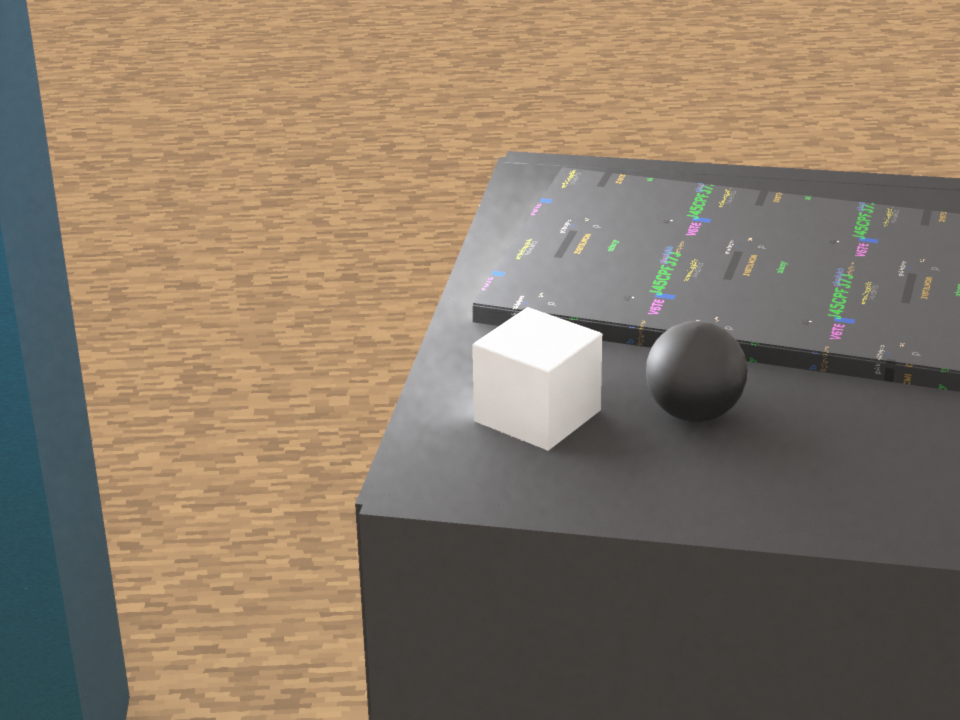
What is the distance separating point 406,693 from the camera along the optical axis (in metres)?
0.775

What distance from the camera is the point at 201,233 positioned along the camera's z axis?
12.827 ft

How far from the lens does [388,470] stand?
2.488 feet

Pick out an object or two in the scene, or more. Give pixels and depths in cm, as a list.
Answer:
- ball [696, 371]: 75.9 cm

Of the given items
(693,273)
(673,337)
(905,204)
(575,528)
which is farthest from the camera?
(905,204)

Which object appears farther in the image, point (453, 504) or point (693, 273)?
point (693, 273)

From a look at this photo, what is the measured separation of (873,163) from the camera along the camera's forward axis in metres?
4.157

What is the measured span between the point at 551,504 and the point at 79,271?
124.40 inches

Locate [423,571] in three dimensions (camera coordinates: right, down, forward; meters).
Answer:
(-0.023, 0.085, 0.740)

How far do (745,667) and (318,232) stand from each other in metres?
3.225

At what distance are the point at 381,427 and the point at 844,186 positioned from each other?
2298 mm

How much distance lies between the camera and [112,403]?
3.326 meters

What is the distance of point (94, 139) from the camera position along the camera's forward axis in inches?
171.06

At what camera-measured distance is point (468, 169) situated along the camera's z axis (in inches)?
163.99

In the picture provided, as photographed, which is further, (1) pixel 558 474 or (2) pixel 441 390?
(2) pixel 441 390

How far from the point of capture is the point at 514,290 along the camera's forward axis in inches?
34.22

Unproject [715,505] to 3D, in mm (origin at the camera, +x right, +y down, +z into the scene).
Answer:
(94, 58, 733)

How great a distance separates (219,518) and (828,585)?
237.9 cm
